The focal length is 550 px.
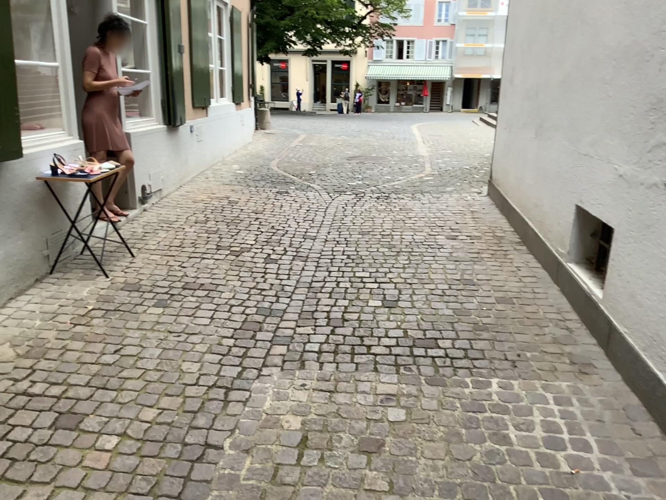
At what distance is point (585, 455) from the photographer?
207cm

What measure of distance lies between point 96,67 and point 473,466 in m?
4.08

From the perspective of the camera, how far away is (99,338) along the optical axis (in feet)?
9.48

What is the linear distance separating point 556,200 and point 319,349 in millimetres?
2039

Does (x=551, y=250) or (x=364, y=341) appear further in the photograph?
(x=551, y=250)

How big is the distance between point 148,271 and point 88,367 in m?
1.28

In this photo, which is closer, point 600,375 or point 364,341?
point 600,375

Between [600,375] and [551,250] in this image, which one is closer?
[600,375]

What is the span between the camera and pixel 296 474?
1.98 meters

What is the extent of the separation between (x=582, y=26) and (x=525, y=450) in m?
2.53

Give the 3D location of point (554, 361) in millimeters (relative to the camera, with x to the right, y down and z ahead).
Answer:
(1109, 546, 2703)

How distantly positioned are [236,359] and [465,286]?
5.44ft

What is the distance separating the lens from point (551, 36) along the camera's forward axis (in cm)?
399

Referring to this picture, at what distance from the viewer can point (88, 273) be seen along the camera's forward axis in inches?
147

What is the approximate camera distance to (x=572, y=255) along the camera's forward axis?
133 inches

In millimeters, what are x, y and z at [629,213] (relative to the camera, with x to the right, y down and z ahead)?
(1320, -160, 2412)

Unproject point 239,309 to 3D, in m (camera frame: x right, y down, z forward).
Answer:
(-0.53, 0.36, 3.31)

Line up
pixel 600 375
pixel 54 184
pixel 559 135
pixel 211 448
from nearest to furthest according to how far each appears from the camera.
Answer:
1. pixel 211 448
2. pixel 600 375
3. pixel 54 184
4. pixel 559 135

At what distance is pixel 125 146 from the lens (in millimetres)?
4746

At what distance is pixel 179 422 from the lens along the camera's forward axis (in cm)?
226

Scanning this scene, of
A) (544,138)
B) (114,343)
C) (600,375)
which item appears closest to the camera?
(600,375)

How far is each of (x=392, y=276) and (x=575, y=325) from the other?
4.00 feet

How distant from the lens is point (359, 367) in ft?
8.78
